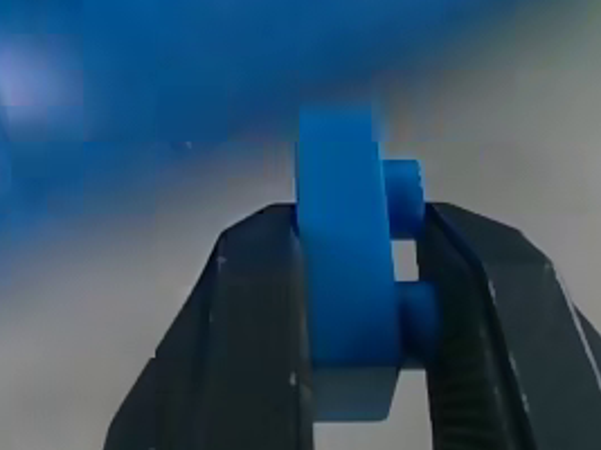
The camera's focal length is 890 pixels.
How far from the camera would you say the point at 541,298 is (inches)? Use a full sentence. Looking through the camera, the point at 541,298 is about 3 inches away.
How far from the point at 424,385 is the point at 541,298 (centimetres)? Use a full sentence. The point at 424,385 lies at a distance from the point at 541,298 of about 3 centimetres.
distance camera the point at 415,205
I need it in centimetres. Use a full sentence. From where the picture was taken, the point at 415,205 is about 9 centimetres away.
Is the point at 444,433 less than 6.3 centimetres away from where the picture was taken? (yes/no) No
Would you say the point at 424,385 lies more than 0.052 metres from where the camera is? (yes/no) Yes
